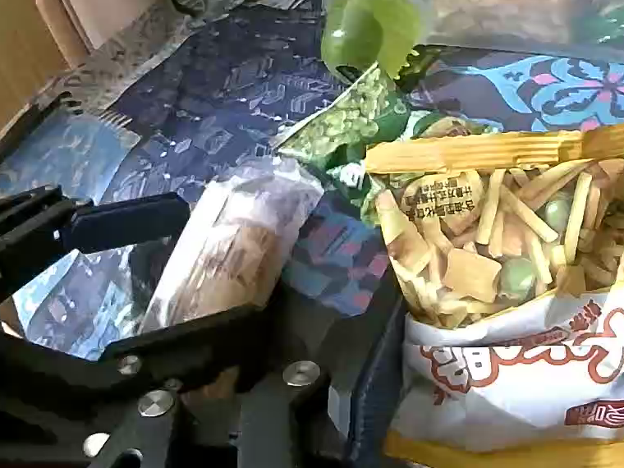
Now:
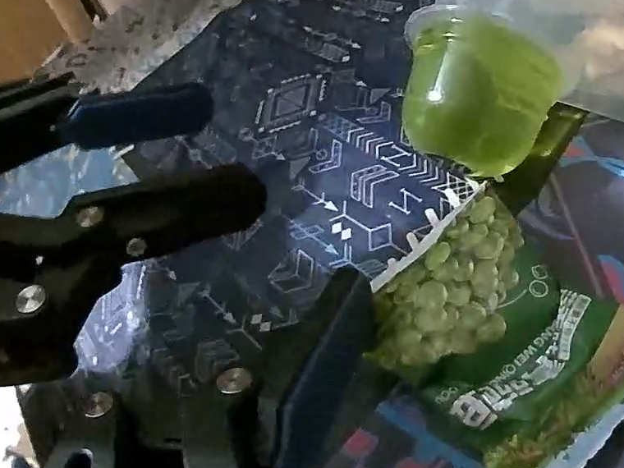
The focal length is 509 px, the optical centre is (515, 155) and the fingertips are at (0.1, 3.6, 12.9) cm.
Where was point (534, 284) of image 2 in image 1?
[398, 107]
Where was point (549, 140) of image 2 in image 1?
[419, 64]
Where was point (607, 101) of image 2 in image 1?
[456, 36]
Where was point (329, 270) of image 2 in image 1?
[276, 144]
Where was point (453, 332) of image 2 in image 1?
[346, 133]
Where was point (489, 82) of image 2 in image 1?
[372, 21]
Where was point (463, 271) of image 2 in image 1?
[356, 103]
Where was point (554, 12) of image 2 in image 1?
out of view
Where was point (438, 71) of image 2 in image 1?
[341, 18]
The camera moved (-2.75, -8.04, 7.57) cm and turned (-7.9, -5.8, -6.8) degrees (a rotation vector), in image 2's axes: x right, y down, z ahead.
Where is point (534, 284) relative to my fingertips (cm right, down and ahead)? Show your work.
Same point in image 1: (398, 107)
Lens distortion: small
Corrected for the turn = (398, 107) rotated by (7.9, 5.8, 6.8) degrees = (460, 26)
Parallax in y = 26 - 284 = -258 px
Pixels from centre = 26 - 155 = -129 px
Depth = (focal length * move down - pixels from centre * move ahead) / parallax = (509 * (-8.04) - (-129) * 7.57) / (-258) = (-4092.36 - (-976.53)) / (-258) = -3115.83 / (-258) = 12.1 cm
Right of the camera = (x - centre x) * depth / focal length = (534 - 515) * 12.1 / 509 = 0.5 cm
Down from the camera = (y - centre y) * depth / focal length = (284 - 155) * 12.1 / 509 = 3.1 cm
Offset = (right, down, depth) - fingertips = (0.5, 3.1, 12.1) - (0.1, 3.6, 12.9) = (0.4, -0.5, -0.8) cm
Between the fingers? yes
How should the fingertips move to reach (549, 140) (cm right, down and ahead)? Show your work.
Same point in image 1: (419, 64)
Lens distortion: small
Corrected for the turn = (419, 64) rotated by (7.9, 5.8, 6.8) degrees = (485, -17)
Parallax in y = -17 - 140 = -157 px
Pixels from centre = -17 - 155 = -172 px
Depth = (focal length * move down - pixels from centre * move ahead) / parallax = (509 * (-8.04) - (-172) * 7.57) / (-157) = (-4092.36 - (-1302.04)) / (-157) = -2790.32 / (-157) = 17.8 cm
Right of the camera = (x - centre x) * depth / focal length = (549 - 515) * 17.8 / 509 = 1.2 cm
Down from the camera = (y - centre y) * depth / focal length = (140 - 155) * 17.8 / 509 = -0.5 cm
Offset = (right, down, depth) - fingertips = (1.2, -0.5, 17.8) - (0.1, 3.6, 12.9) = (1.1, -4.1, 4.9) cm
Between the fingers? no
